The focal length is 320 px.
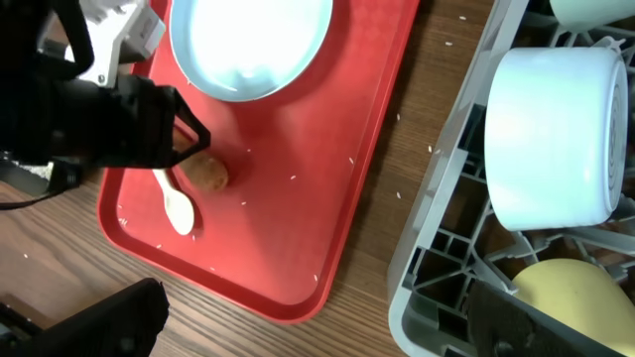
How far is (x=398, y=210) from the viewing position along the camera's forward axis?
12.00 inches

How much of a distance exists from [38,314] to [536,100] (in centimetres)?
60.6

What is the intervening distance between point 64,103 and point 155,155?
0.06m

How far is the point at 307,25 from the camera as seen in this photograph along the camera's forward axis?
0.33 meters

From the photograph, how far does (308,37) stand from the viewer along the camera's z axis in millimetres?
325

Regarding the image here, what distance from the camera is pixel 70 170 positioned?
395mm

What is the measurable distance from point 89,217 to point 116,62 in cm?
26.7

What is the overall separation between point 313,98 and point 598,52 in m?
0.22

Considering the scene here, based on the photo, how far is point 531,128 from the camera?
0.531 ft

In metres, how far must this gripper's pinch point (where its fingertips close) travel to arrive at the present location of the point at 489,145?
0.13

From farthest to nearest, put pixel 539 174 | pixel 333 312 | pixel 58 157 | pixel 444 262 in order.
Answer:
pixel 333 312 → pixel 444 262 → pixel 58 157 → pixel 539 174

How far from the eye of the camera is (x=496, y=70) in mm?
178

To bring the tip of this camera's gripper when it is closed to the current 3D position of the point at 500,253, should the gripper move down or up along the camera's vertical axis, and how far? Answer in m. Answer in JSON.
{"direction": "down", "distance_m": 0.028}

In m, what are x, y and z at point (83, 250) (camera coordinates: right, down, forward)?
(-0.300, 0.095, 0.415)

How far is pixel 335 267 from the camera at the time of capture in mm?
305

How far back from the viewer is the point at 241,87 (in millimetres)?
344

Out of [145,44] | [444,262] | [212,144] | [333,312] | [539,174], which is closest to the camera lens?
[539,174]

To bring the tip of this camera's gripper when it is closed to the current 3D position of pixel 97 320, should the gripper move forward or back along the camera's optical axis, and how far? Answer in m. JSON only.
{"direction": "back", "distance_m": 0.027}

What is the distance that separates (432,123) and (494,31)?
3.93 inches

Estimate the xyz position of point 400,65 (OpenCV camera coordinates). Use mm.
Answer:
(82, -106, 306)

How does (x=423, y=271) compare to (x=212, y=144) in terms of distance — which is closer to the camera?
(x=423, y=271)

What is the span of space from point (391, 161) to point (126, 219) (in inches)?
12.68

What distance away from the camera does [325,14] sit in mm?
316

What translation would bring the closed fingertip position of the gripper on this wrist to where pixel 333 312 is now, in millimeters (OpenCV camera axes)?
(20, 100, 226)

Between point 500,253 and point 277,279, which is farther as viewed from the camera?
point 277,279

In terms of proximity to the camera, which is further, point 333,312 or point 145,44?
point 333,312

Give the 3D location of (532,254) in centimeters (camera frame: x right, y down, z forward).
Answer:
(16.6, 5.8, 24.3)
